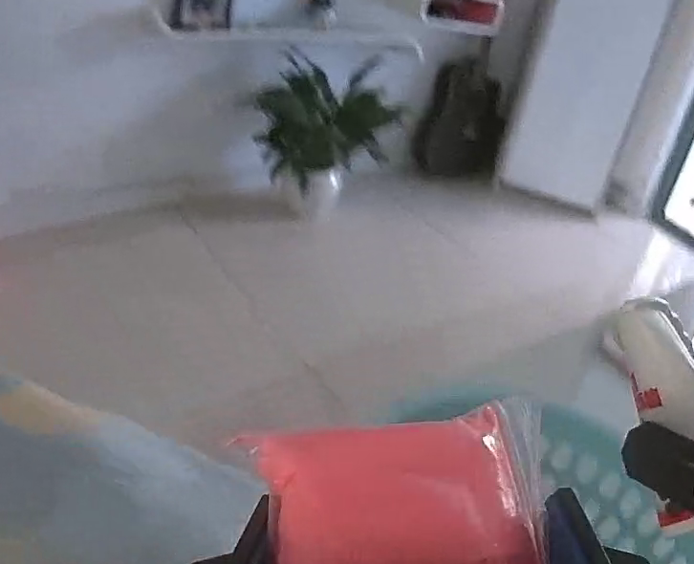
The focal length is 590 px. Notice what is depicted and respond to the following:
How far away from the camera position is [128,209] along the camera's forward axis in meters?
1.79

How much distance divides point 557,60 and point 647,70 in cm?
36.4

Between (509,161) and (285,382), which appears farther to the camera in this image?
(509,161)

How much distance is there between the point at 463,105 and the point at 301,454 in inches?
89.78

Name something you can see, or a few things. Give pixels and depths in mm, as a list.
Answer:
- guitar [460, 117]: 2245 mm
- pink plastic-wrapped packet [393, 518]: 101 mm
- potted plant [321, 121]: 1679 mm

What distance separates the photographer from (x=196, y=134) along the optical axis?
70.28 inches

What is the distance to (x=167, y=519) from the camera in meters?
0.18

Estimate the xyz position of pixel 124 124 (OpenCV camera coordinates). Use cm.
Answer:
(-66.6, -47.9, 162.8)

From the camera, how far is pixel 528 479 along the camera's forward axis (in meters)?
0.11

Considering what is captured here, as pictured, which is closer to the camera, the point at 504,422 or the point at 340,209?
the point at 504,422

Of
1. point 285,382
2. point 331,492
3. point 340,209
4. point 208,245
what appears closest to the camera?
point 331,492

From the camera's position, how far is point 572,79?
2087mm

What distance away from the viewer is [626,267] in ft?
6.79

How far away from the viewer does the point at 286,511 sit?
0.10 meters

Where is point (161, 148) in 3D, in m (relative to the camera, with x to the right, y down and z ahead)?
(-0.582, -0.423, 1.743)

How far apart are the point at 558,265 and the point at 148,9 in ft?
5.12

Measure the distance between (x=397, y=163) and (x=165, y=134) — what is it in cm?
95.1

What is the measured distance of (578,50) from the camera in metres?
2.02
